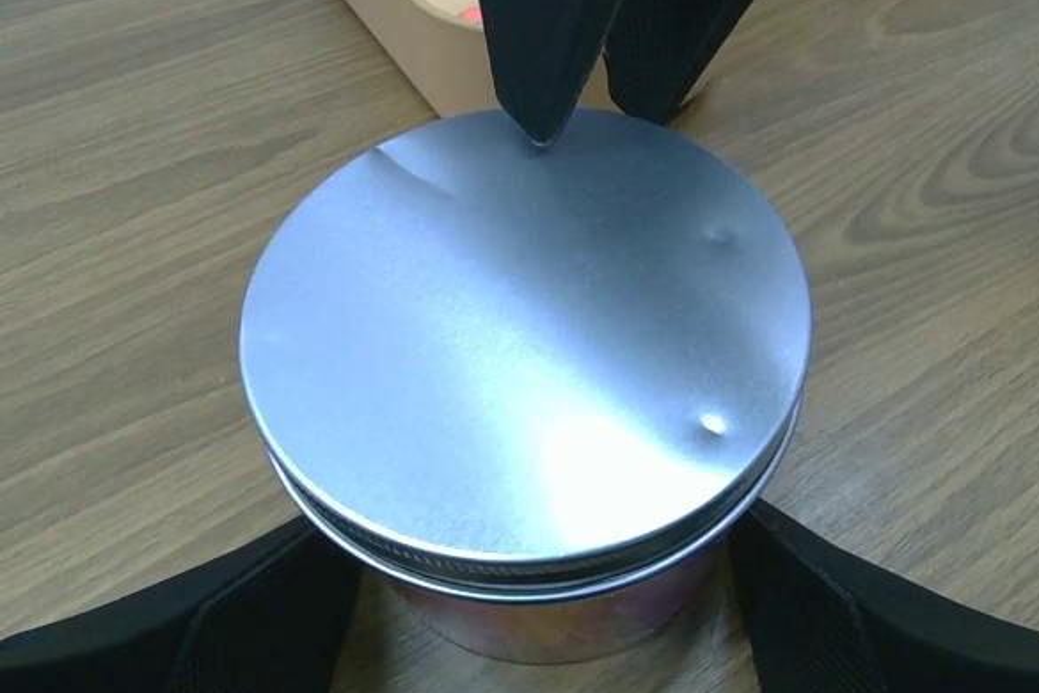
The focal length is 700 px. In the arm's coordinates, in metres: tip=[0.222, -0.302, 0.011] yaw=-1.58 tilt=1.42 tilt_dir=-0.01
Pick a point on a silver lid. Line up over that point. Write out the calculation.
Silver lid: pixel (523, 358)
Where the gripper would land: (543, 512)
Gap right in the picture ≈ 0.001 m
Gap up in the picture ≈ -0.005 m, ignoring height (the point only appears above the landing spot because of the viewpoint)
Picture right, in the arm's axes = (cos(yaw), sin(yaw)) = (cos(-1.58), sin(-1.58)) = (-0.009, -1.000)
Picture up, in the arm's axes = (-sin(yaw), cos(yaw)) = (1.000, -0.009)
Move = gap right * picture right + gap up * picture up = 0.001 * (-0.009, -1.000) + (-0.005) * (1.000, -0.009) = (-0.005, -0.001) m
New position = tip + move = (0.222, -0.302) + (-0.005, -0.001) = (0.217, -0.303) m
Distance to move = sqrt((-0.005)^2 + (-0.001)^2) = 0.005 m
Lined up before the move (within 0.02 m)? 0.005 < 0.02, so yes
